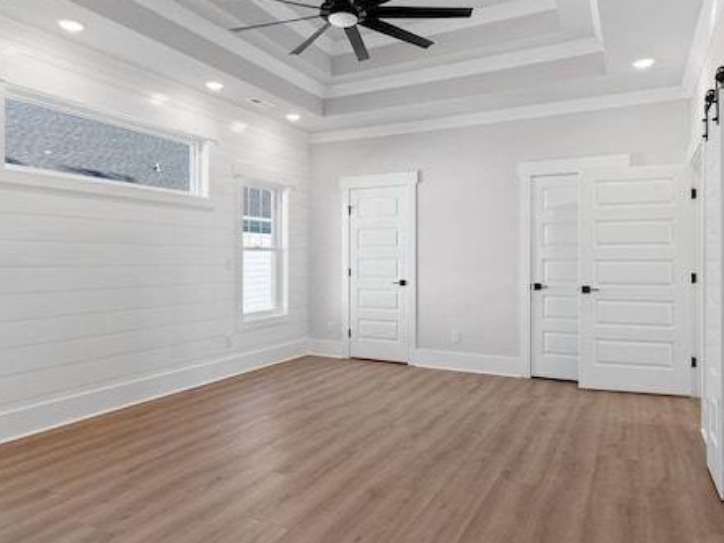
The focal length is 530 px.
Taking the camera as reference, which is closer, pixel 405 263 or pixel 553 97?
pixel 553 97

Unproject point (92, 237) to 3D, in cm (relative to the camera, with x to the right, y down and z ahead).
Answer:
(-210, -27, 412)

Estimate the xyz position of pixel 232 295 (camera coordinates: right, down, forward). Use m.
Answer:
(-1.35, 0.25, 5.52)

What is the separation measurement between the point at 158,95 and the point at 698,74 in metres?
4.46

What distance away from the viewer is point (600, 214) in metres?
4.87

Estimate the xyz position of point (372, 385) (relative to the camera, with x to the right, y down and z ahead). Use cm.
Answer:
(10, 111, 515)

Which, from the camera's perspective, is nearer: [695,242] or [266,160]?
[695,242]

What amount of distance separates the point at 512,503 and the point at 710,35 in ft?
10.4

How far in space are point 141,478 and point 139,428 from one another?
95 centimetres

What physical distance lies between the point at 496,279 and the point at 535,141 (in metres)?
1.50

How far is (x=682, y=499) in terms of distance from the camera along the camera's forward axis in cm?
269

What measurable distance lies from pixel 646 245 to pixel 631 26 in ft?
6.40

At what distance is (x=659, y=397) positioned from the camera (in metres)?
4.65

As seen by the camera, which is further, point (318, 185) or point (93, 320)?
point (318, 185)

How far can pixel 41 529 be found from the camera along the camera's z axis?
2.42 metres

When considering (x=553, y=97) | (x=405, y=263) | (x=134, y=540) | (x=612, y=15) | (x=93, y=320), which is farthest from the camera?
(x=405, y=263)

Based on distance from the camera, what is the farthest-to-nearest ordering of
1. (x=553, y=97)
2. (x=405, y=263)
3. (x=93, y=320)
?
(x=405, y=263) > (x=553, y=97) > (x=93, y=320)

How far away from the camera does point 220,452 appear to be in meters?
3.36

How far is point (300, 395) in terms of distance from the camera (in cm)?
475

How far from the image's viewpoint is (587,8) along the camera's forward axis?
4.07 metres

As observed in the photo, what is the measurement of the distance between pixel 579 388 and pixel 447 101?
10.1 ft

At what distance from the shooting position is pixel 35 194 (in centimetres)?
373

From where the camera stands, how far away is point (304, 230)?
668 centimetres
